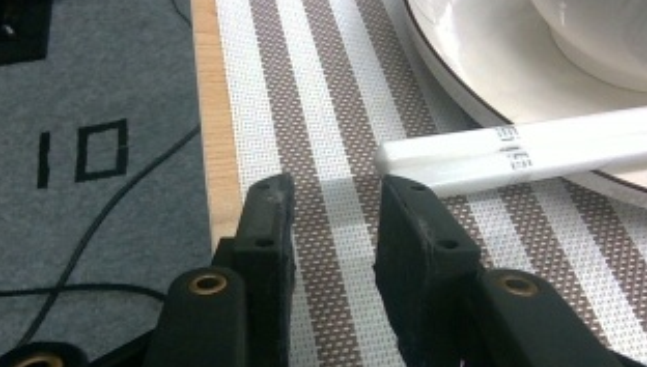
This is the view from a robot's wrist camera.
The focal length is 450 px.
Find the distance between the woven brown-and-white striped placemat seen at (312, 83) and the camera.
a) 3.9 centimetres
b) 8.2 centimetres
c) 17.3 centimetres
c
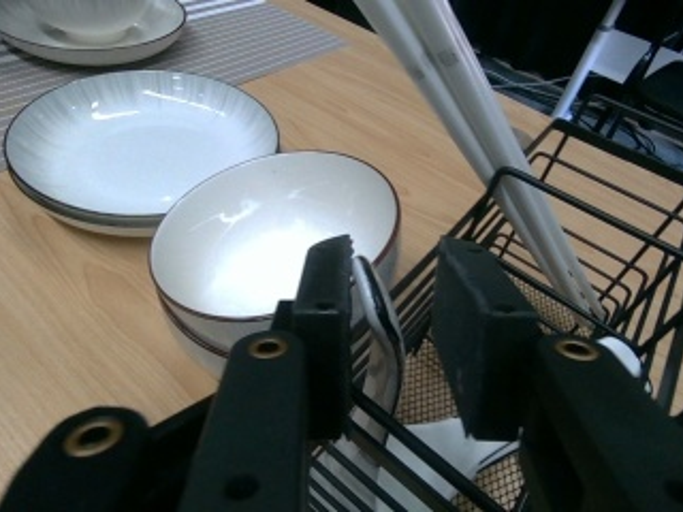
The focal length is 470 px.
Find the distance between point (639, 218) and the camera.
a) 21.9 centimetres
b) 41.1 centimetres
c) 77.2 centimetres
b
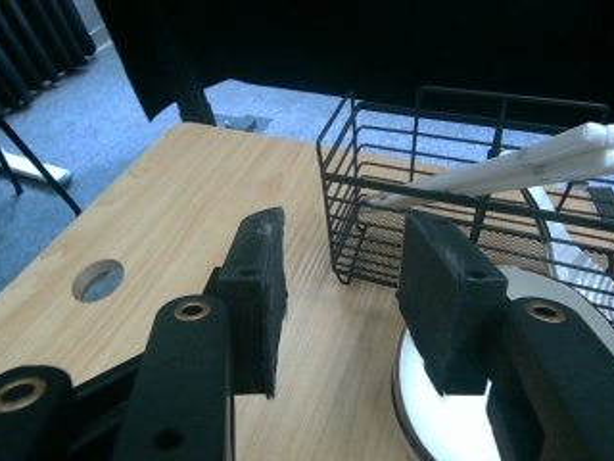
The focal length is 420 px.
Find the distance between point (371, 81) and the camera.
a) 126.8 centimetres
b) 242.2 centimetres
a
